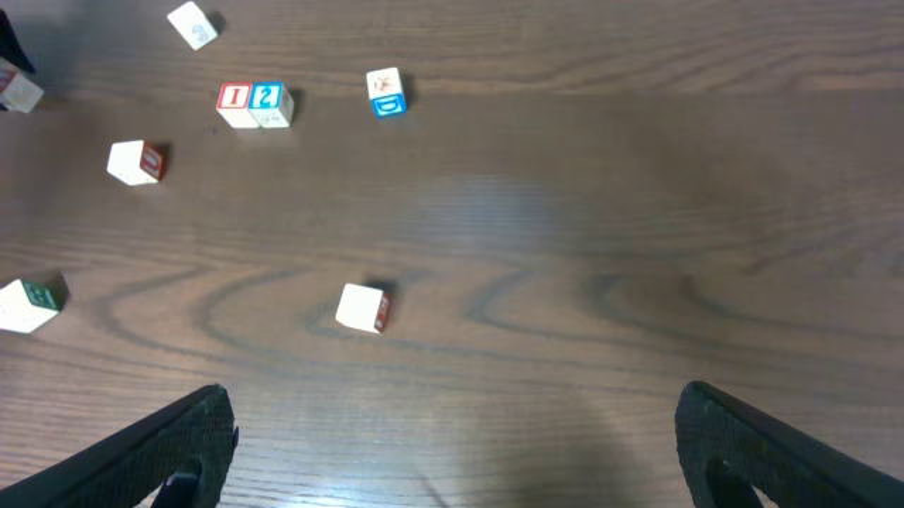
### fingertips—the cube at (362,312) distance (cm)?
26.6

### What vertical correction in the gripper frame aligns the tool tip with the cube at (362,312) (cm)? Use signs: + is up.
-11.7

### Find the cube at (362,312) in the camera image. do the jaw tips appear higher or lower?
lower

